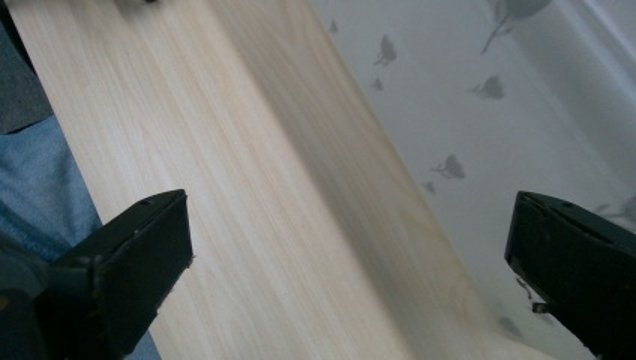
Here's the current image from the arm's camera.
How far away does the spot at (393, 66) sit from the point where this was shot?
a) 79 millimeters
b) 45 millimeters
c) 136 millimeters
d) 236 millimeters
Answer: d
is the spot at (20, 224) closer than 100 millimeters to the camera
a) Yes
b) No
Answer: b
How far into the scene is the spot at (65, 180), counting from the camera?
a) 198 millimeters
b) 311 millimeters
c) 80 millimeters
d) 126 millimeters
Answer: b
